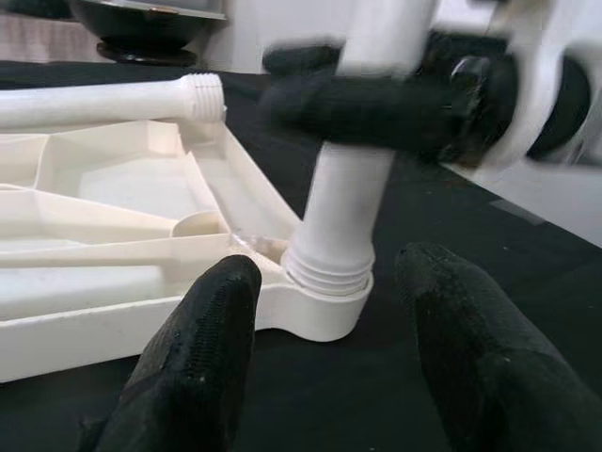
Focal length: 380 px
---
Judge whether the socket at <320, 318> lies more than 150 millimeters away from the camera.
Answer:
Yes
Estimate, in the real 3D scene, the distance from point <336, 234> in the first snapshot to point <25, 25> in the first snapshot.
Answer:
1158 millimeters
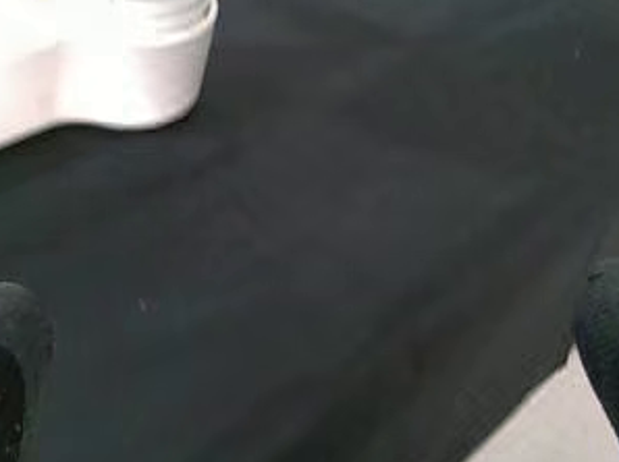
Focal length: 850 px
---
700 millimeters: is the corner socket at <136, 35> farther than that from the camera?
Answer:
No
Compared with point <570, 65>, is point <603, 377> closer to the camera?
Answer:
Yes
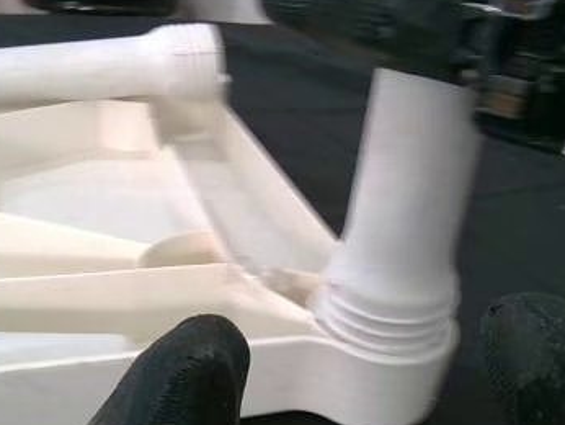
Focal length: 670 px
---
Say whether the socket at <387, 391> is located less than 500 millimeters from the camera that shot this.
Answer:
Yes
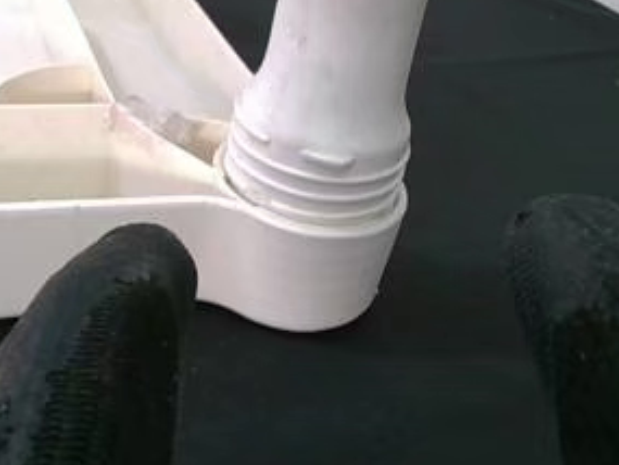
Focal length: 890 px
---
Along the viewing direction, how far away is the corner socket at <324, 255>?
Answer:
254 millimeters
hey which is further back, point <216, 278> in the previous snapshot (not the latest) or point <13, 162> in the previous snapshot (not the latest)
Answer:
Point <13, 162> in the previous snapshot (not the latest)
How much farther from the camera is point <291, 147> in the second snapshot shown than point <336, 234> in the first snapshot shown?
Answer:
158 millimeters
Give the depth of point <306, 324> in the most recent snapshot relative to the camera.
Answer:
260 millimeters
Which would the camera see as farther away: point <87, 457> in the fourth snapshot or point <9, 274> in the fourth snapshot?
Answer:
Point <9, 274> in the fourth snapshot
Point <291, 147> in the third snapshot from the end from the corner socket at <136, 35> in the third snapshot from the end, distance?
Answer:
89 millimeters
